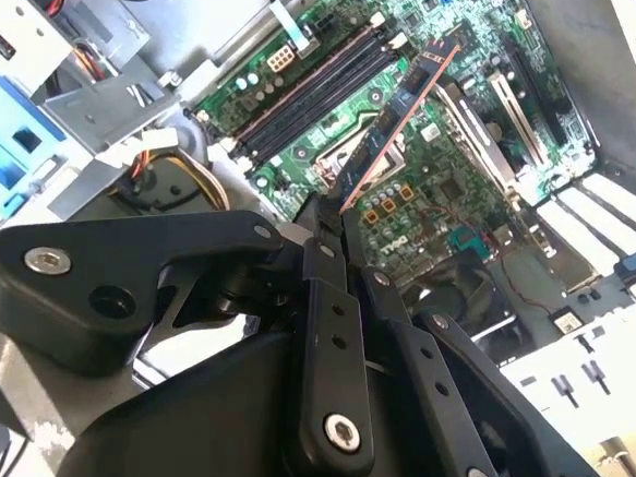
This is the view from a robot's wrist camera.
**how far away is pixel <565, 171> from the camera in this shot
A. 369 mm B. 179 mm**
A.

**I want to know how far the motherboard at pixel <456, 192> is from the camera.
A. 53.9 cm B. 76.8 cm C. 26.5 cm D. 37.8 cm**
D.

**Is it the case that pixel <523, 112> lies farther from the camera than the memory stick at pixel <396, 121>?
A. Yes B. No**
A.

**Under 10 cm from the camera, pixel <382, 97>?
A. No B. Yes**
A.

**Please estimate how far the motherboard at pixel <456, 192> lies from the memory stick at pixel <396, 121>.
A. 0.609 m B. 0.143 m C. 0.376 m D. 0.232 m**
D.

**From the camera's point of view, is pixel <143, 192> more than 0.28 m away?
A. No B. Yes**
B.

